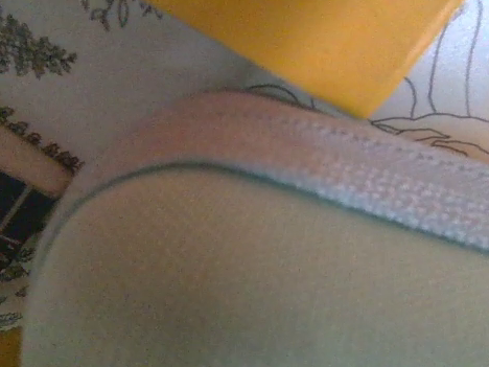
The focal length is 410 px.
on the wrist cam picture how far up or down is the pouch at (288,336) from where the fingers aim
In the tool frame, the up-or-down offset from the tool line to the pouch at (288,336) is 4.1 centimetres up.
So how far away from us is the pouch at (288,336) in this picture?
The scene depth at the pouch at (288,336) is 4.1 centimetres.
